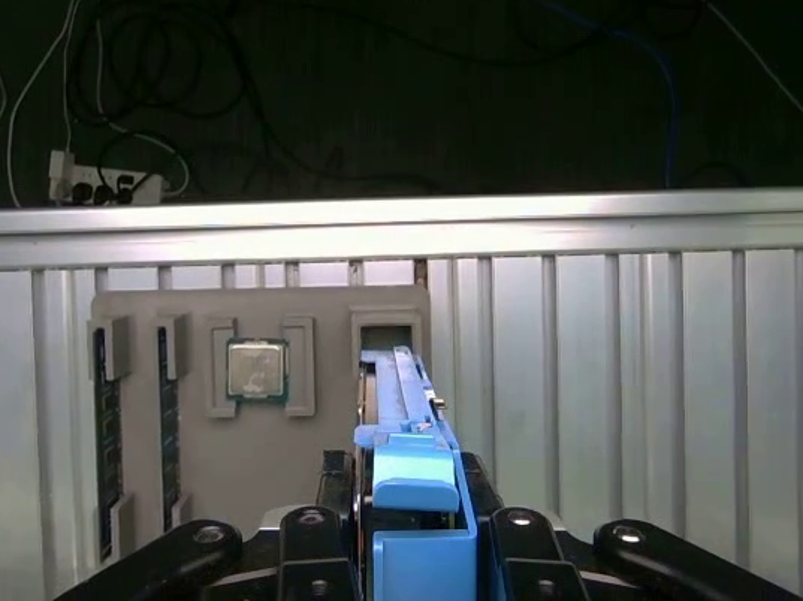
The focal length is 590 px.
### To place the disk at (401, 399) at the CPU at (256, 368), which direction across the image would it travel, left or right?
left

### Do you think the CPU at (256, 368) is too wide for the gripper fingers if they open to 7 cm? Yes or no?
No.

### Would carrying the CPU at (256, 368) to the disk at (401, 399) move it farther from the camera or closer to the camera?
closer

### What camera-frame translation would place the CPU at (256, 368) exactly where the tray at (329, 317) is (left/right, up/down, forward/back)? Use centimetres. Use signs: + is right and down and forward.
(4.2, -2.9, 0.9)

